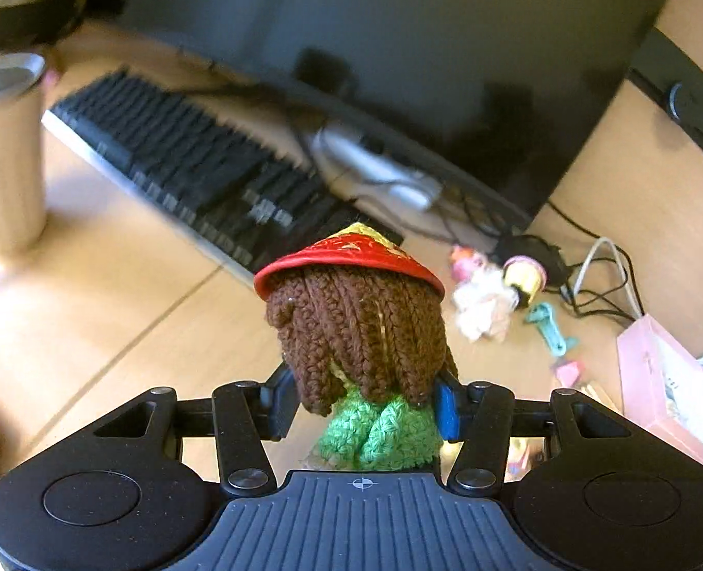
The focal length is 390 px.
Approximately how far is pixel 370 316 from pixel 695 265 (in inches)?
23.24

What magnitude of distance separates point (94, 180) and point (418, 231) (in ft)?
1.230

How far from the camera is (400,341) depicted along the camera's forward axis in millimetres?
115

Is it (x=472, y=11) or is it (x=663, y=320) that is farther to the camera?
(x=663, y=320)

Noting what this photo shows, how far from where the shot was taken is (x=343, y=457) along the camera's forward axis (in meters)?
0.112

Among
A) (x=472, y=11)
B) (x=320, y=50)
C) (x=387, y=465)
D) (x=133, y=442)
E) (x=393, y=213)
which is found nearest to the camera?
(x=133, y=442)

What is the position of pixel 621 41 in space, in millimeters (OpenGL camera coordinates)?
(252, 227, -239)

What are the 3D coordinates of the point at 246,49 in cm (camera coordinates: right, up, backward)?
(-12.5, 27.3, -37.7)

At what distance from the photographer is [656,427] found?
311mm

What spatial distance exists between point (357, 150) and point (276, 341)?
0.306m

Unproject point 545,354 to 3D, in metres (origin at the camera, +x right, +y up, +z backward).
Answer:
(0.220, -0.081, -0.396)

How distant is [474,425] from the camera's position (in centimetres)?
8.0

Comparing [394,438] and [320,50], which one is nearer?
[394,438]

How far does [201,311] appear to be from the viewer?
281 mm

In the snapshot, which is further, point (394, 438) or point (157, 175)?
point (157, 175)

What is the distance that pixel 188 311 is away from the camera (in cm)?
27.6

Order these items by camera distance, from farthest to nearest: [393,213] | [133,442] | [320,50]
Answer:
1. [393,213]
2. [320,50]
3. [133,442]

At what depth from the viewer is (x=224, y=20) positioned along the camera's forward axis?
1.197ft

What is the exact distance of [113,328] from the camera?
240 millimetres

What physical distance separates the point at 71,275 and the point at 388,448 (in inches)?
10.95

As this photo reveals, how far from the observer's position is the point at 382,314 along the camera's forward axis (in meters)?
0.116

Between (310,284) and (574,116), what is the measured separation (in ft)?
1.075

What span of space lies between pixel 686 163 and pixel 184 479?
23.31 inches
